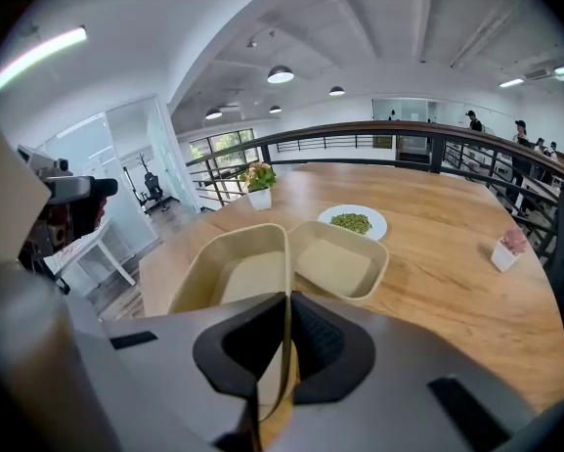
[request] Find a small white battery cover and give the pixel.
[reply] not in this picture
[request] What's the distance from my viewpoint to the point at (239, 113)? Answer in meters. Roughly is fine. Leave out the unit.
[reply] 4.60
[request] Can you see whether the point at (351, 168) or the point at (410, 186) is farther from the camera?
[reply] point at (351, 168)
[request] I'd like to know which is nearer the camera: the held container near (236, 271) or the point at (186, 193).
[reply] held container near (236, 271)
